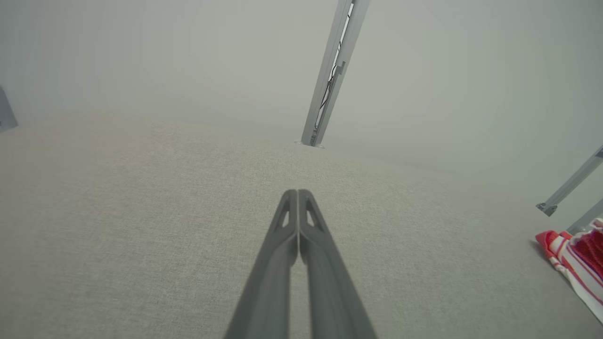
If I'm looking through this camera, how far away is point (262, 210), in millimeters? 271 millimeters
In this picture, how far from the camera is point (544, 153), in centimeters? 81.9 centimeters
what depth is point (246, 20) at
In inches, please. 22.8 inches
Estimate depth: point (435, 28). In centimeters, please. 60.5 centimeters
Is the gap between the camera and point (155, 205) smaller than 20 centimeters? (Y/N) N
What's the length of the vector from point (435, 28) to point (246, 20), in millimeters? 508 millimeters
